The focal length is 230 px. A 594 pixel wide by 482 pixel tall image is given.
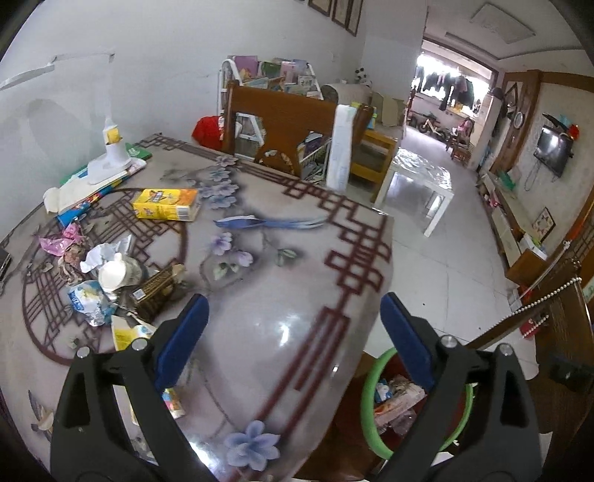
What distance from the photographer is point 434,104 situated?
400.8 centimetres

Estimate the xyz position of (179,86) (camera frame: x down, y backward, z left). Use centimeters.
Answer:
(-60.8, -71.8, 48.1)

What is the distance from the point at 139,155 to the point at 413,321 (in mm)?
755

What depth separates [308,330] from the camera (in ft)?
0.910

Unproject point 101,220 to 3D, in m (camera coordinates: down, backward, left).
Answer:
(-0.026, -0.362, 0.422)

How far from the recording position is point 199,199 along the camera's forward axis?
0.447 meters

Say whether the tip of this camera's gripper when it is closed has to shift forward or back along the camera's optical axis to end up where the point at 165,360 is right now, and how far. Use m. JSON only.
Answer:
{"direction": "back", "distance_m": 0.064}

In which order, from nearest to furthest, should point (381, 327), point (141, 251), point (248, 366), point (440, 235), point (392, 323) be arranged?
1. point (392, 323)
2. point (248, 366)
3. point (141, 251)
4. point (381, 327)
5. point (440, 235)

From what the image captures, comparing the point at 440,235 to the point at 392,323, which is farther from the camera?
the point at 440,235

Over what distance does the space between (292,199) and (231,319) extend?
0.945 ft

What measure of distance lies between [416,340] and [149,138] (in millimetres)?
949

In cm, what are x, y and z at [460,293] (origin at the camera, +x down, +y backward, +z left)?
(43.0, -126.4, -116.4)

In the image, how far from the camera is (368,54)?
2.448 meters

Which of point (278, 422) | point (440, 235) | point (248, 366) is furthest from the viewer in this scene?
point (440, 235)

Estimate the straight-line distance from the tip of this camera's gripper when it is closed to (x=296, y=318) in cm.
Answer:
17.7

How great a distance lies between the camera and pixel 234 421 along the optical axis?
0.179 m

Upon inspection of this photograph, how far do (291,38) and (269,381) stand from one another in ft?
5.797

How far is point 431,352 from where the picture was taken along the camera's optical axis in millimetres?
66

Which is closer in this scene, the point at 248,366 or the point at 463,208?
the point at 248,366

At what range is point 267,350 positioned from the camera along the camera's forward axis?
9.87 inches

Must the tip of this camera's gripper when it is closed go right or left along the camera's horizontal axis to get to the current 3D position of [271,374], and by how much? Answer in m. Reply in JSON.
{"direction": "left", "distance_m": 0.027}

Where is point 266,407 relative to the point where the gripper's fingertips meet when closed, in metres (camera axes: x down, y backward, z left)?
(0.159, -0.067, 0.033)

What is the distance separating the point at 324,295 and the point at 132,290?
0.853ft

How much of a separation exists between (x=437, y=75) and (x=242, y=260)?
582.5cm

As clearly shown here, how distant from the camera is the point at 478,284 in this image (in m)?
1.337

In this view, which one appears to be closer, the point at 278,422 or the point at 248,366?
the point at 278,422

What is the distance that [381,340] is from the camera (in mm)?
1005
